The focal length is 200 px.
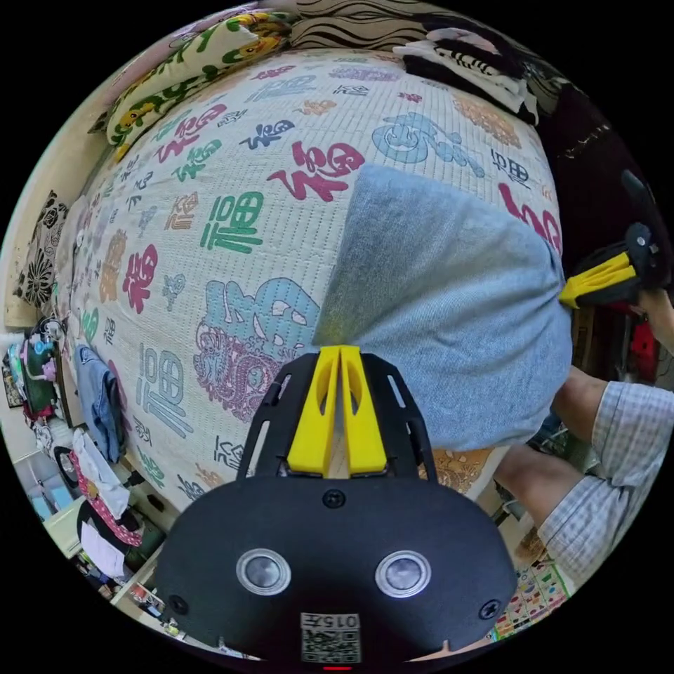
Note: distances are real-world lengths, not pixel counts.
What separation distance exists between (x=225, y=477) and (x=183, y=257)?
32.3cm

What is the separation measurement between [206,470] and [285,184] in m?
0.42

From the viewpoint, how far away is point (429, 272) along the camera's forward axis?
0.18 metres

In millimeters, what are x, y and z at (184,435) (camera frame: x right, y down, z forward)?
(-241, 143, 226)

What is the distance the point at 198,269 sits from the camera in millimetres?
204

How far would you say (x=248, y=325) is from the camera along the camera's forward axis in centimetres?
20.4

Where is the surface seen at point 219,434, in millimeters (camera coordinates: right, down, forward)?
(-164, 124, 219)

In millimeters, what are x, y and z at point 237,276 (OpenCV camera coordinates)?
(-118, -78, 201)

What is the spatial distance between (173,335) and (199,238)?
5.43 inches

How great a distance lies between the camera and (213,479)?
0.23 meters

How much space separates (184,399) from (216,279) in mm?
178

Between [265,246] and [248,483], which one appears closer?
[248,483]

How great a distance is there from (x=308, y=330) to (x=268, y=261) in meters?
0.09

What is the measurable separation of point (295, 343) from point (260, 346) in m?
0.04

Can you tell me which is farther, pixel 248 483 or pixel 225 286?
pixel 225 286

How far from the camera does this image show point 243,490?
4.6cm

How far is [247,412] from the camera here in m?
0.21

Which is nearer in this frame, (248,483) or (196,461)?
(248,483)

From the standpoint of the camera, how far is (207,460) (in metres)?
0.22

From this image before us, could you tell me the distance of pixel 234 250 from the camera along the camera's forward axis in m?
0.20

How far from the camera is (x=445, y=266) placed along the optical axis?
175 millimetres
